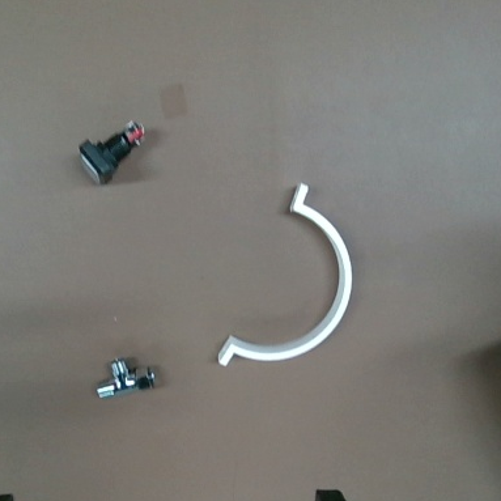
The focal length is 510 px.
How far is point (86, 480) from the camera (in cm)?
56.7
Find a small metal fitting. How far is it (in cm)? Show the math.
Location: (127, 378)
Edge pixels: (120, 359), (127, 392)
Size in the image = √((127 − 120)² + (392 − 359)²) = 34 px
Real size ≈ 3.6 cm
Distance from the camera = focal length × real size / size in the image = 510 × 3.6 / 34 = 54.0 cm
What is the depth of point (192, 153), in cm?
49.7
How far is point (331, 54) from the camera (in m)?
0.48
